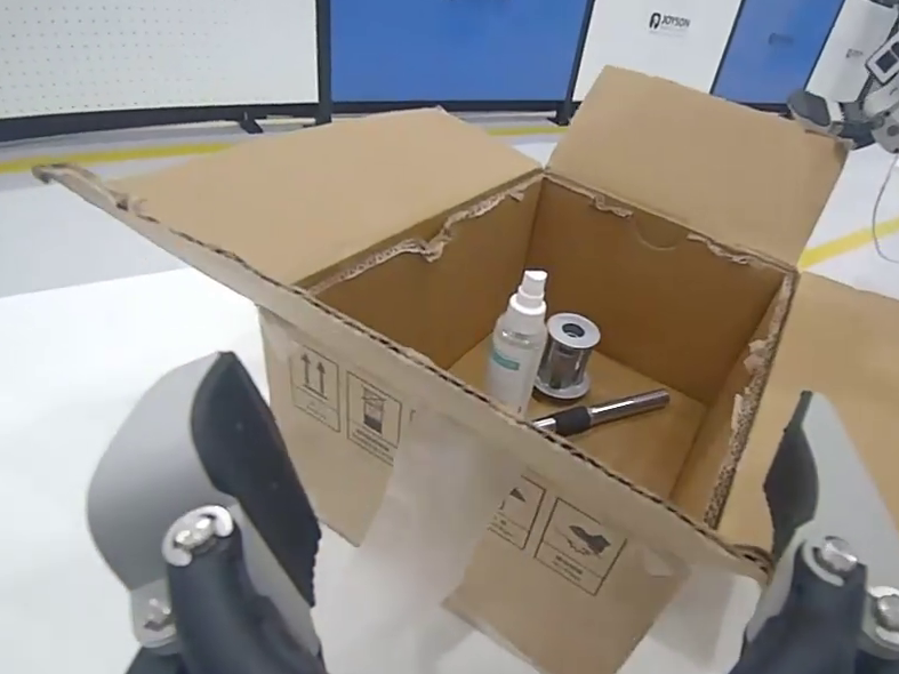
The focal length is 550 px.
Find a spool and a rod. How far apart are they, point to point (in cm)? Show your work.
Spool: at (570, 353), depth ≈ 46.0 cm
Rod: at (600, 414), depth ≈ 47.4 cm
Difference in the image plane ≈ 5.9 cm
Depth difference = 47.4 - 46.0 = 1.4 cm
Distance = √(difference in the image plane² + depth difference²) = √(5.9² + 1.4²) = 6.1 cm
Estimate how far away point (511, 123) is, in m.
3.073
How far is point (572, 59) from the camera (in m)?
3.130
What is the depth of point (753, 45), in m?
4.044
